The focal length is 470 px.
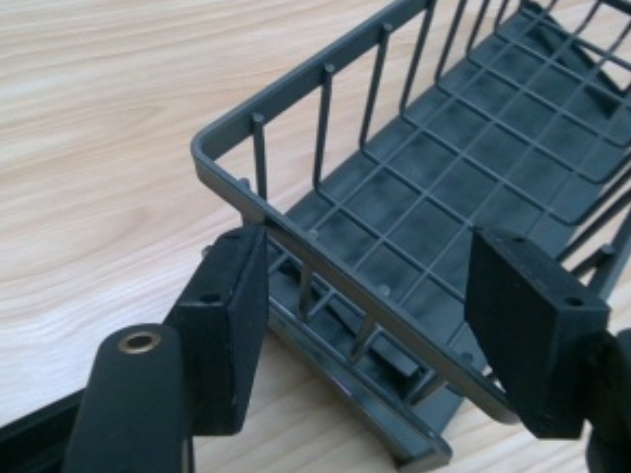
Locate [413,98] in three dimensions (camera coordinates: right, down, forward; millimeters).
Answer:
(56, -79, 270)

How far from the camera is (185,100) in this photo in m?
0.26

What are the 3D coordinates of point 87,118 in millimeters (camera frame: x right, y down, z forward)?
(-118, -61, 245)

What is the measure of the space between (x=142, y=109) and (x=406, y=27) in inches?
6.86

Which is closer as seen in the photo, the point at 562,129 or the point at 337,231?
the point at 337,231

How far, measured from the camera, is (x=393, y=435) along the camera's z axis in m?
0.15

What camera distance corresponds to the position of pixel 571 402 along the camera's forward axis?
0.07m

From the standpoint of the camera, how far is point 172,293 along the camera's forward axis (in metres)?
0.20

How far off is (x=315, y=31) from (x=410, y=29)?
0.204ft

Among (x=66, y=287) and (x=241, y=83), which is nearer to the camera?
(x=66, y=287)

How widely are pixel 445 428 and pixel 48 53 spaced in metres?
0.28

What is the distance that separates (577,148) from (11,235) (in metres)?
0.28

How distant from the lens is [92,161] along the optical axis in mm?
232

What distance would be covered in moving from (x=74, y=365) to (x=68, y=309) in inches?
0.96

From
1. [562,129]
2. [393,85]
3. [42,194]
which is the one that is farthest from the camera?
[393,85]

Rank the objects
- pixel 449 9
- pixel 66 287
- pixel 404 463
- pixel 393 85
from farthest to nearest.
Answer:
pixel 449 9
pixel 393 85
pixel 66 287
pixel 404 463

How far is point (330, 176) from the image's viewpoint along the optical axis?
0.22m

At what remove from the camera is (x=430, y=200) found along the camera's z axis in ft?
0.69

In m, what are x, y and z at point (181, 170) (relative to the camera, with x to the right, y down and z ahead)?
(-0.066, -0.033, 0.233)

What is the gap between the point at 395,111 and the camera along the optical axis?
0.863 feet

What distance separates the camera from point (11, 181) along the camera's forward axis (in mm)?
223

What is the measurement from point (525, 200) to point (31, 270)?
0.733 ft

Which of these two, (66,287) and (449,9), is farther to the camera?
(449,9)
